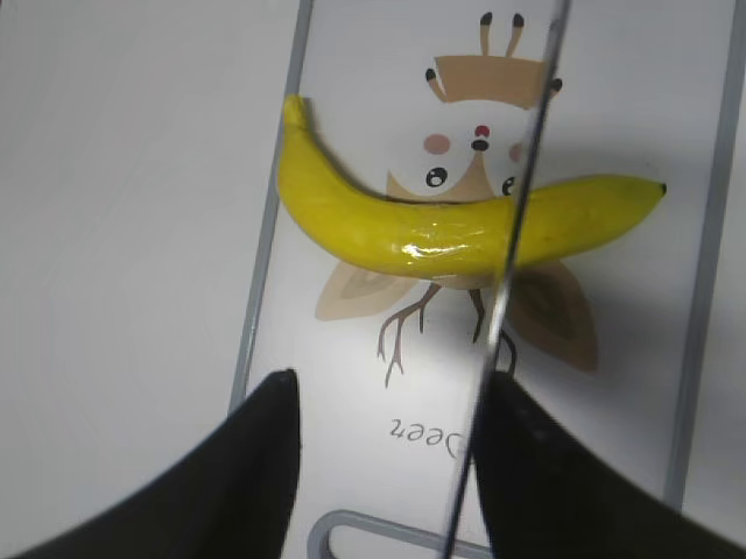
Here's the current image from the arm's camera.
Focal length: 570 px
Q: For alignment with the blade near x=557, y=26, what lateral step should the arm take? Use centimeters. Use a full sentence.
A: The left-right offset of the blade near x=557, y=26 with respect to the end effector is 8.5 cm right.
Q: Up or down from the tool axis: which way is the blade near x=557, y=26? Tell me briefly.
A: Move the gripper up.
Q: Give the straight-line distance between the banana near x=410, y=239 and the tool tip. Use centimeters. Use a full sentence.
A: Right now, the banana near x=410, y=239 is 14.3 cm from the gripper tips.
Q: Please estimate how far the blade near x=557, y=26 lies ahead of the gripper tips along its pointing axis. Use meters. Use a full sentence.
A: Projected onto the approach axis, the distance from the fingertips to the blade near x=557, y=26 comes to 0.204 m.
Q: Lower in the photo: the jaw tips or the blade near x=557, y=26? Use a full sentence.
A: In the photo, the jaw tips appear lower than the blade near x=557, y=26.
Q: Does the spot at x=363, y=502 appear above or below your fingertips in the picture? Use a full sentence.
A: In the picture, the spot at x=363, y=502 is below the fingertips.
